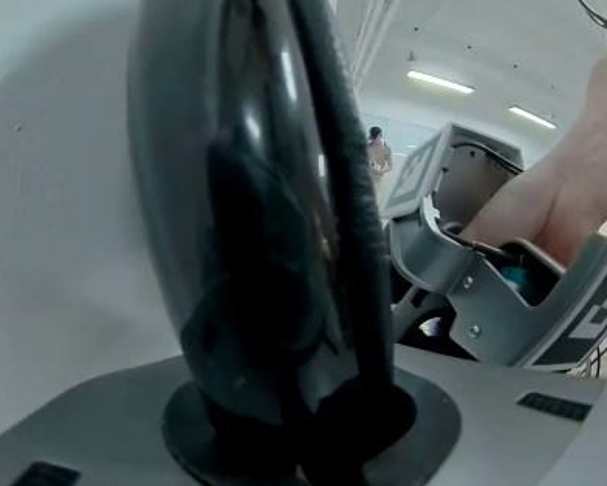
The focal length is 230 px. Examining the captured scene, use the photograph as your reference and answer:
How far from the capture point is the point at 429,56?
9.484 feet

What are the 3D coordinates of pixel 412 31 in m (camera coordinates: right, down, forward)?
(1.703, -3.186, 2.541)

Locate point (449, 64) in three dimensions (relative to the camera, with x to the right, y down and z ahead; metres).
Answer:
(2.533, -2.987, 2.920)

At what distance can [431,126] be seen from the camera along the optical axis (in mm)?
3687

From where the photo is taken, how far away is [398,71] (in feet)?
10.83

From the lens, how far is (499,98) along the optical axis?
125.02 inches

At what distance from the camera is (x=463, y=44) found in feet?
8.12

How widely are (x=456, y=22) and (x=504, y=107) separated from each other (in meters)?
2.16

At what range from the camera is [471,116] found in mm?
3533

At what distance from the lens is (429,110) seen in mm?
3591

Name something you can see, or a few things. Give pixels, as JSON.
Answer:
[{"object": "chair", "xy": [271, 209]}]

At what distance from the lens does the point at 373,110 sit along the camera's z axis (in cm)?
372.8
